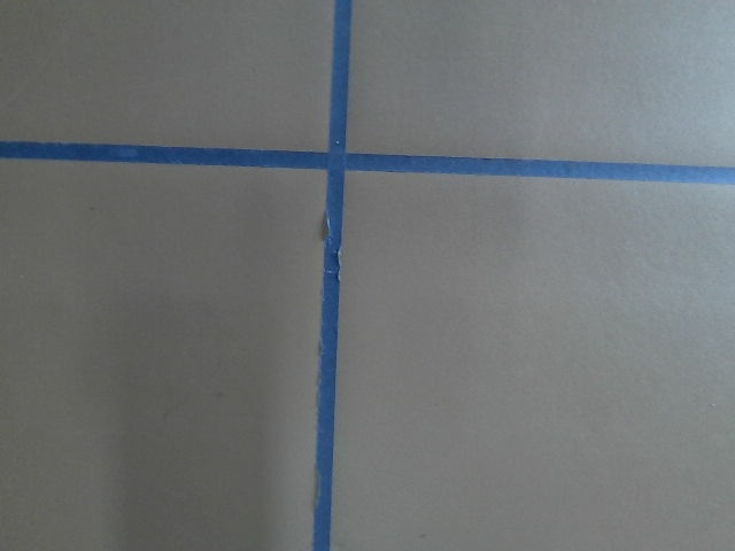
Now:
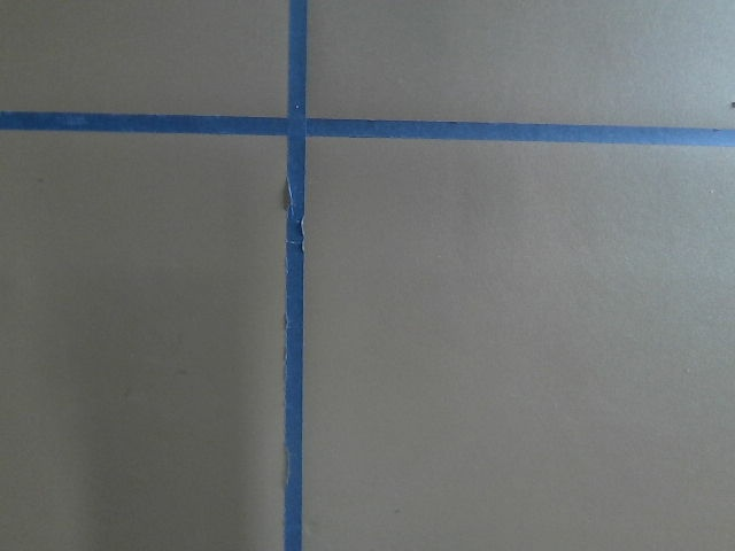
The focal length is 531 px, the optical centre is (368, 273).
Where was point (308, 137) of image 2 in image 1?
[347, 171]
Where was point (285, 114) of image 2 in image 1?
[326, 149]
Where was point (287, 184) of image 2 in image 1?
[326, 215]
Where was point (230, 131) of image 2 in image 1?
[273, 164]
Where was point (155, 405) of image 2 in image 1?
[195, 425]
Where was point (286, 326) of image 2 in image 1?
[321, 352]
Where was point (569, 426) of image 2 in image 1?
[594, 456]
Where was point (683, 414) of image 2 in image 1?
[708, 448]
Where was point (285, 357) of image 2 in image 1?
[320, 382]
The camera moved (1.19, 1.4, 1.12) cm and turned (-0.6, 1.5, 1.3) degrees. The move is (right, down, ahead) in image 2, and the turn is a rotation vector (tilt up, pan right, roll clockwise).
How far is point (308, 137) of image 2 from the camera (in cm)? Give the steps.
In image 1: (347, 171)
Lens distortion: small
With the camera's turn undone = (347, 171) rotated by (0.6, -1.5, -1.3) degrees = (331, 166)
Shift in y = 166 - 137 = 29 px
Pixels from centre = 166 - 273 = -107 px
Depth = (focal length × move down - pixels from centre × move ahead) / shift = (531 × 1.4 - (-107) × 1.12) / 29 = (743.4 - (-119.84)) / 29 = 863.24 / 29 = 29.8 cm
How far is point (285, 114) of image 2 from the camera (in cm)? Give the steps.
In image 1: (326, 149)
Lens distortion: small
With the camera's turn undone = (326, 149) rotated by (0.6, -1.5, -1.3) degrees = (309, 144)
Shift in y = 144 - 114 = 30 px
Pixels from centre = 144 - 273 = -129 px
Depth = (focal length × move down - pixels from centre × move ahead) / shift = (531 × 1.4 - (-129) × 1.12) / 30 = (743.4 - (-144.48)) / 30 = 887.88 / 30 = 29.6 cm
